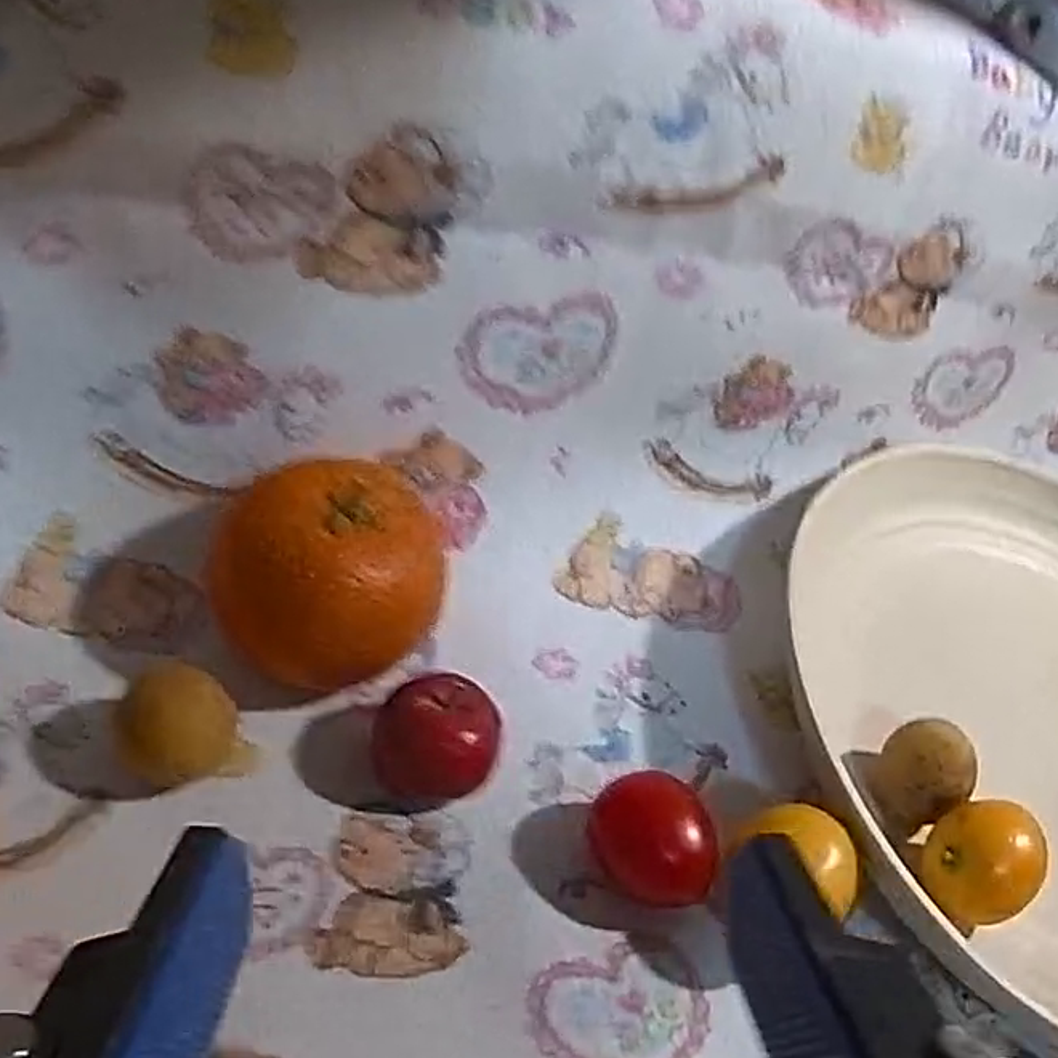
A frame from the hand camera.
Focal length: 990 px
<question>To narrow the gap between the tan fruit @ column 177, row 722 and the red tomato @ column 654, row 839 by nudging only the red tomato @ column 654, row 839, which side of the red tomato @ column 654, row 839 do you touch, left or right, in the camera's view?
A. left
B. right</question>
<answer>B</answer>
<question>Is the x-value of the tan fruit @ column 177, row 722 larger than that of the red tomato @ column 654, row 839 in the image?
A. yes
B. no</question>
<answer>B</answer>
